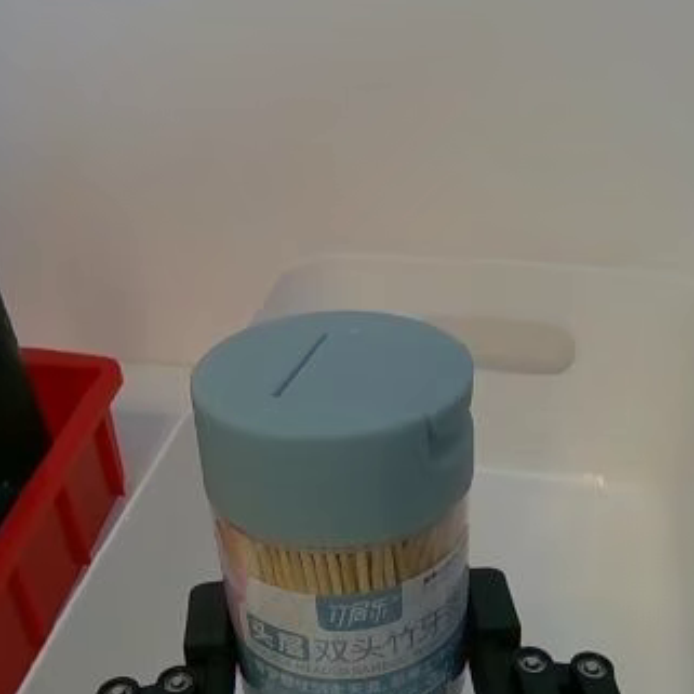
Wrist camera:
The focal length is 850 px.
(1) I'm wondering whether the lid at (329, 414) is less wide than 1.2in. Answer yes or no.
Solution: no
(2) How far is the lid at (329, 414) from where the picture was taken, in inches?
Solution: 4.8in
